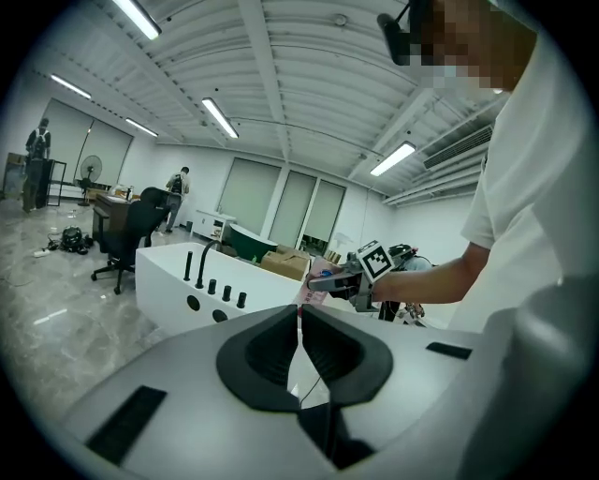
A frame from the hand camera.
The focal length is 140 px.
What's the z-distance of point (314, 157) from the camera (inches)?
Around 127.6 inches.
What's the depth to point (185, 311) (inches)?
Approximately 28.3 inches.
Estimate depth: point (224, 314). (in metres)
0.701 metres.
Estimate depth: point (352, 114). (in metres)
Its depth is about 1.573 metres.
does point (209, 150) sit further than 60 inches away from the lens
Yep.
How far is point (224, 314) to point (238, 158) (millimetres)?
Roughly 4177 millimetres.
